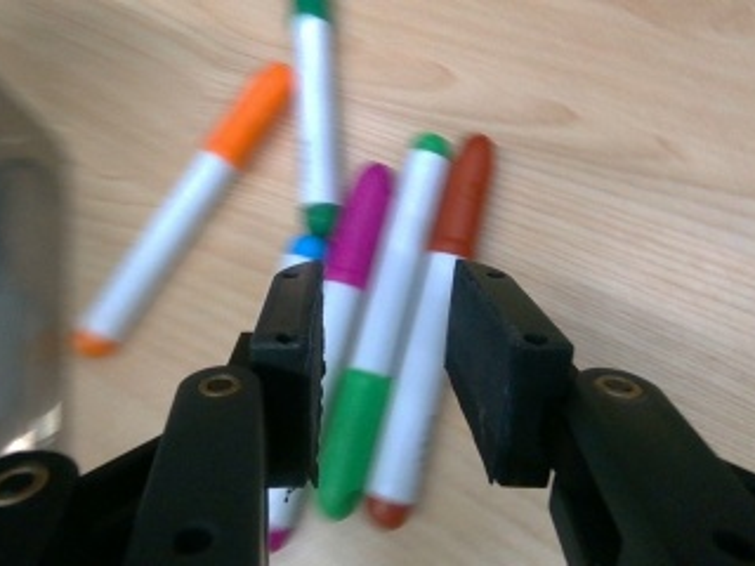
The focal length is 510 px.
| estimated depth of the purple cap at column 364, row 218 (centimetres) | 17.9 |
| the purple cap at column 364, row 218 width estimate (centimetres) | 1.5 |
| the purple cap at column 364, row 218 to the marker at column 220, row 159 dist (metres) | 0.062 |
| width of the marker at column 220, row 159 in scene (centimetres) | 1.6 |
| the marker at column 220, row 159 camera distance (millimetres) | 196 |
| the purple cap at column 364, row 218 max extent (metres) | 0.044 |
